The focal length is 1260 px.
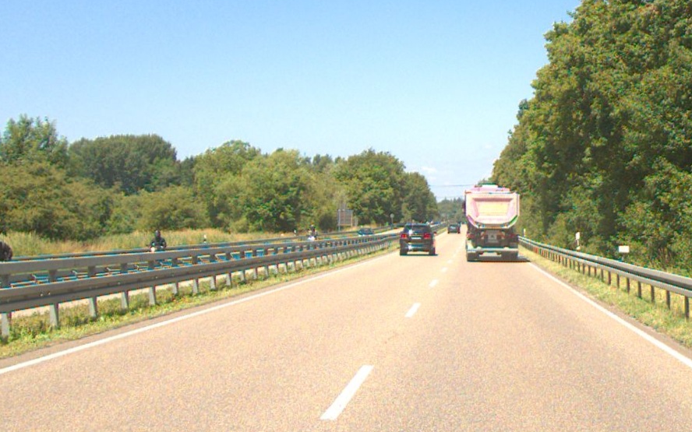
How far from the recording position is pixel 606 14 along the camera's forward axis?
164 ft

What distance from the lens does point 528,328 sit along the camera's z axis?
19.1 metres

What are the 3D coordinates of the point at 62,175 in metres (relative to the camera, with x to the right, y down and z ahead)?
(-16.52, -2.29, 76.71)

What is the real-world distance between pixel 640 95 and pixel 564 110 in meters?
12.6

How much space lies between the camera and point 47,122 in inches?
3201

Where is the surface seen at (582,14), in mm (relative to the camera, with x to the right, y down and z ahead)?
(9574, -7815, 50426)

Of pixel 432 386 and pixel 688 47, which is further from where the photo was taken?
pixel 688 47

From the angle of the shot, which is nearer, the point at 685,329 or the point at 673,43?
the point at 685,329

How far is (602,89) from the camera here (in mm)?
44812

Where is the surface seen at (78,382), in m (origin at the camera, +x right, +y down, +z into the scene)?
(-2.55, 1.53, 12.49)

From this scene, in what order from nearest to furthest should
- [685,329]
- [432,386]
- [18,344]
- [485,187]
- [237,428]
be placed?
[237,428] < [432,386] < [18,344] < [685,329] < [485,187]

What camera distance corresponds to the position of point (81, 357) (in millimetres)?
14833

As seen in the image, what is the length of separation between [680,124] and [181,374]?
26.3 meters

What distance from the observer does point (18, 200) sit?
2931 inches

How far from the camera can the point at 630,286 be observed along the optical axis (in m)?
28.8

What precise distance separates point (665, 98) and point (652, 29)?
9.09 metres

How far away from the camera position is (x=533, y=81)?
75392 millimetres

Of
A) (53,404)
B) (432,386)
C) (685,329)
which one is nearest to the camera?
(53,404)

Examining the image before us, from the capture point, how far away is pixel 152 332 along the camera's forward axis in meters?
18.4

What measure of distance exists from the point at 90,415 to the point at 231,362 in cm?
400

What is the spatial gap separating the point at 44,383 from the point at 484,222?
4580cm

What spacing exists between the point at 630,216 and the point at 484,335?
2663 centimetres

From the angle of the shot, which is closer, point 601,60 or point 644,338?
point 644,338
